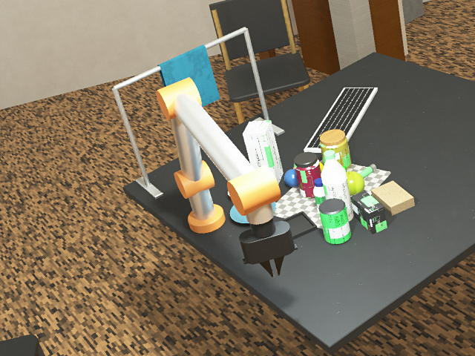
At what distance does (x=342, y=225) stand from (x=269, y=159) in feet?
1.317

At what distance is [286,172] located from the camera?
237.3 cm

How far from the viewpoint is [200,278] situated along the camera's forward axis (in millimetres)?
3546

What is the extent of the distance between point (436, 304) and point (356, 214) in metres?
1.084

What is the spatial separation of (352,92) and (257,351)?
110.2cm

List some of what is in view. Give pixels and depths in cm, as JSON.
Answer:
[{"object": "ball", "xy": [291, 178], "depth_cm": 235.4}, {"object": "jar", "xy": [306, 173], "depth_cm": 226.0}]

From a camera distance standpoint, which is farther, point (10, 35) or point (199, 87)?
point (10, 35)

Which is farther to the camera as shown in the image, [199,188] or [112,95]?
[112,95]

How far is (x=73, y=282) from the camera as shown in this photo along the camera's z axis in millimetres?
3751

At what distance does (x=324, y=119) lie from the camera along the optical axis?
268.0cm

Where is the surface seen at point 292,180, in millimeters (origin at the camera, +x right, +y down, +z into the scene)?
(169, 8, 2354)

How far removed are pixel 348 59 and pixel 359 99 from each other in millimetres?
1098

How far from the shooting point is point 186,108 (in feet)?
6.291

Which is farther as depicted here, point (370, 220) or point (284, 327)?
point (284, 327)

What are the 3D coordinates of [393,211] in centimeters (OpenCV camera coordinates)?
(44.0, 9.5, 214.6)

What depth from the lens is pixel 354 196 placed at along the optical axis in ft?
7.022

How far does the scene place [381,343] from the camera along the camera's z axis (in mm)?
2949

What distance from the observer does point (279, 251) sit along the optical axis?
1761 mm
